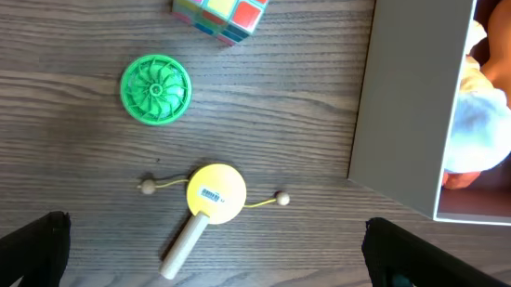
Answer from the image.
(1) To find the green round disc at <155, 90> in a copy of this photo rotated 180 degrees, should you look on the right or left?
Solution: right
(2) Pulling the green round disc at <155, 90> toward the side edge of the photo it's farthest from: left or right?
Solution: right
